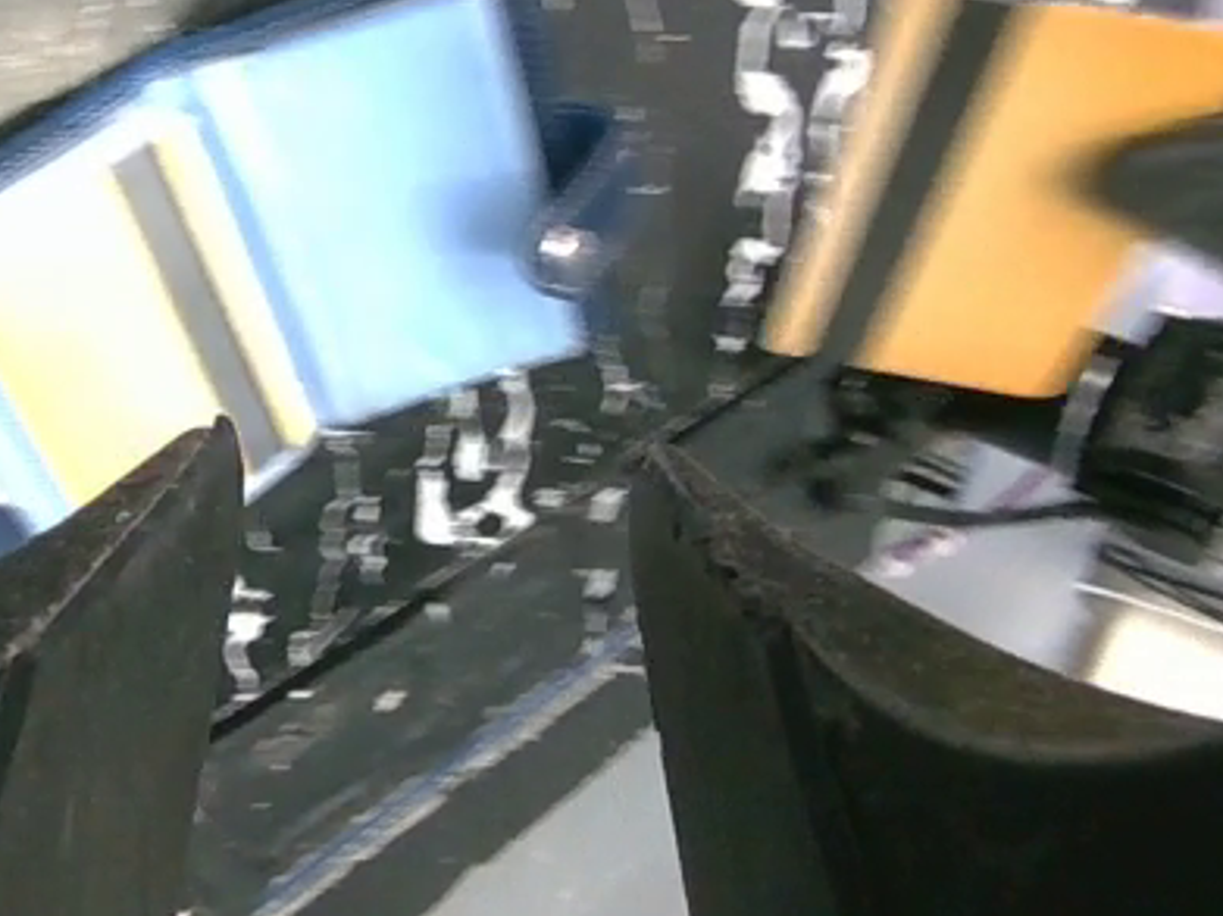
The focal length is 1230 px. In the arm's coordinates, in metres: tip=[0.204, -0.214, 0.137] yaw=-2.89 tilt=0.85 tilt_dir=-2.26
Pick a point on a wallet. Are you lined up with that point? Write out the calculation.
Wallet: pixel (329, 211)
Spot straight below the gripper: (32, 213)
Error right in the image: about 0.061 m
Error up in the image: about -0.012 m
Image right, in the arm's axes = (cos(yaw), sin(yaw)) = (cos(-2.89), sin(-2.89)) = (-0.969, -0.249)
Image up, in the arm's axes = (-sin(yaw), cos(yaw)) = (0.249, -0.969)
Move = error right * image right + error up * image up = 0.061 * (-0.969, -0.249) + (-0.012) * (0.249, -0.969) = (-0.062, -0.004) m
Goal = tip + move = (0.204, -0.214) + (-0.062, -0.004) = (0.142, -0.218) m
Length of the move = sqrt((-0.062)^2 + (-0.004)^2) = 0.062 m
Lined up (within 0.02 m)? 0.062 >= 0.02, so no
